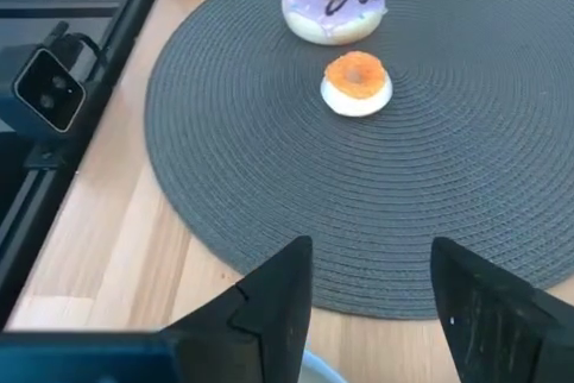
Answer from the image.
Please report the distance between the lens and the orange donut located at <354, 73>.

259 millimetres

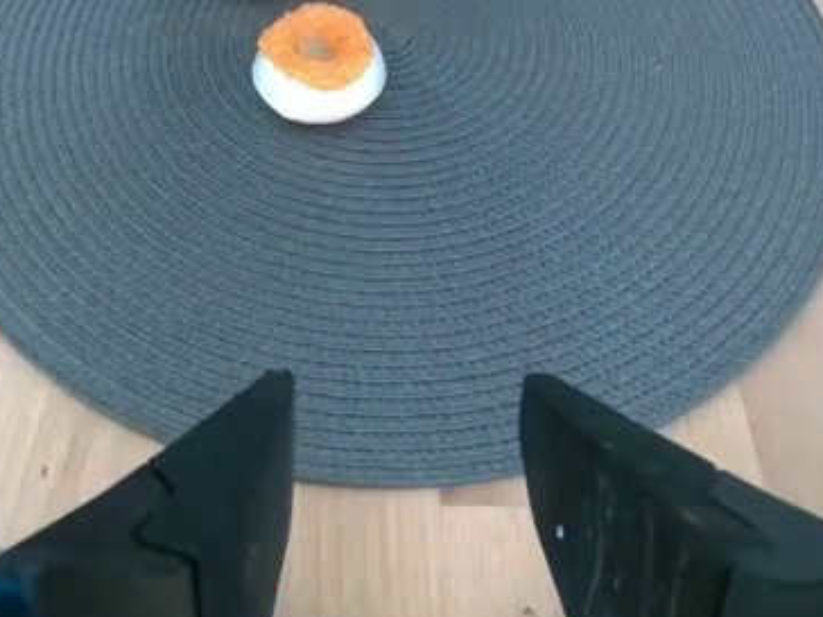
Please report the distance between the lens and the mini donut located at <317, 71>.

258 millimetres

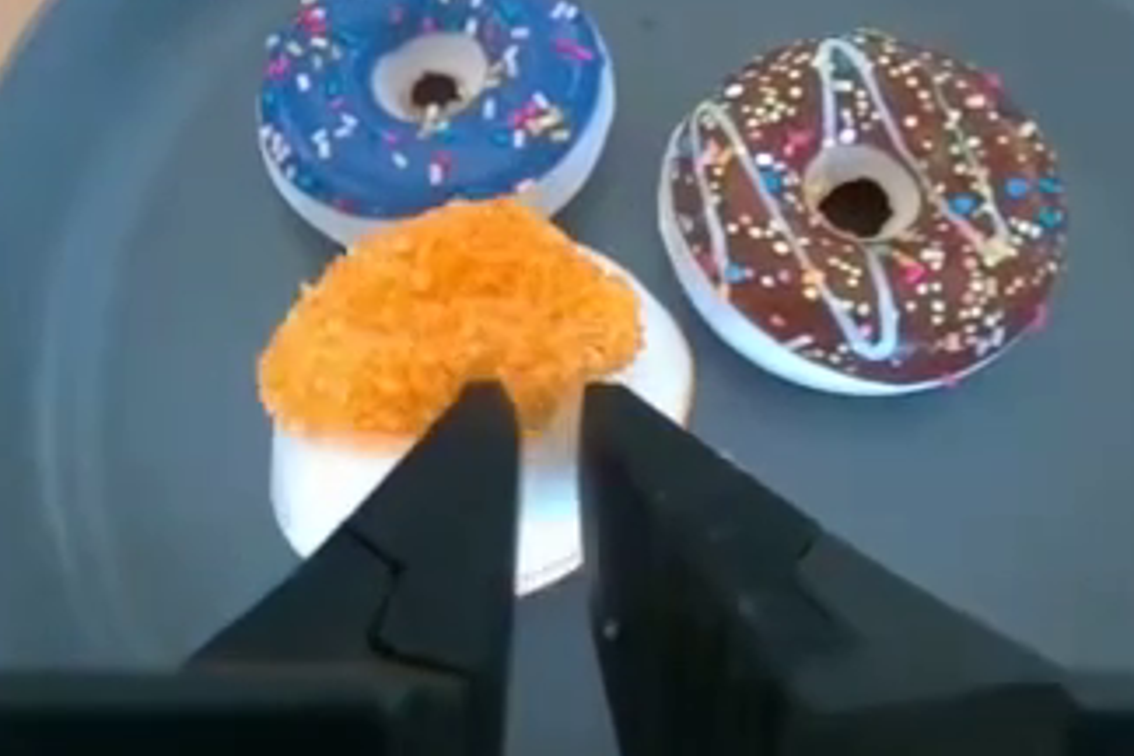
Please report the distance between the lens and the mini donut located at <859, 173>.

141 millimetres

